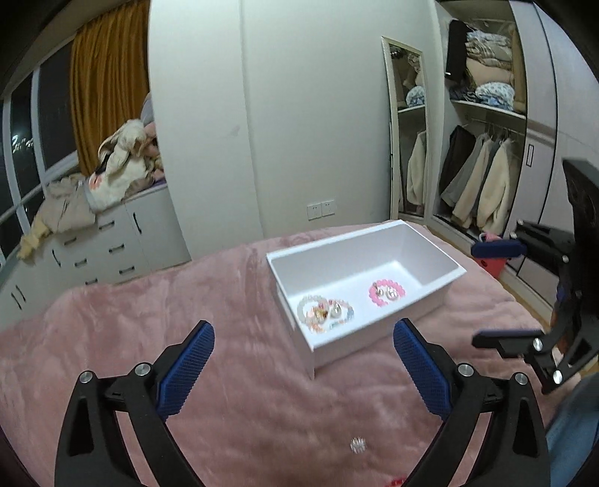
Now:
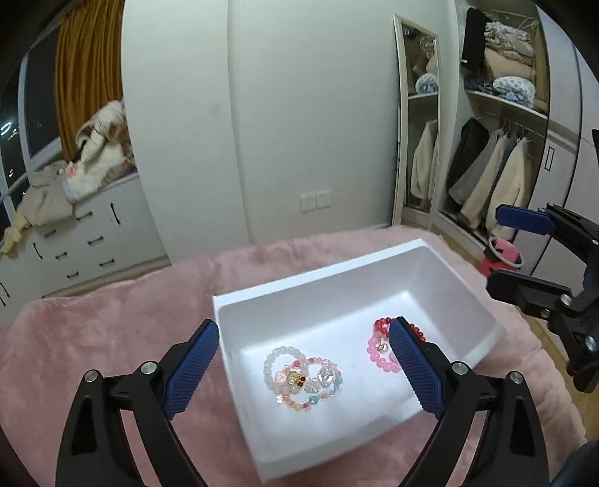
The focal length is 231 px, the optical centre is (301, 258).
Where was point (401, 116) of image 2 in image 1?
[392, 130]
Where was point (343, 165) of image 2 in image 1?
[344, 177]
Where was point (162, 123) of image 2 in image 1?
[189, 142]
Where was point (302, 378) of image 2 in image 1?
[326, 312]
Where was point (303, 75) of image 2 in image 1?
[306, 99]
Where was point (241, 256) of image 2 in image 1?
[271, 243]
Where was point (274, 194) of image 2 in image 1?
[285, 204]
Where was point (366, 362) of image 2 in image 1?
[369, 302]
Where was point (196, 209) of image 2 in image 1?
[218, 217]
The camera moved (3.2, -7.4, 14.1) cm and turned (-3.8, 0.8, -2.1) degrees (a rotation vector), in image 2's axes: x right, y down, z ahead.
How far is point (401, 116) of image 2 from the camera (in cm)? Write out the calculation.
Same point in image 1: (392, 130)
Lens distortion: too large to triangulate
Depth ≈ 92.6 cm
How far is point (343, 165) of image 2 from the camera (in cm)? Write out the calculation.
Same point in image 1: (344, 177)
Lens distortion: too large to triangulate
Depth ≈ 108.8 cm
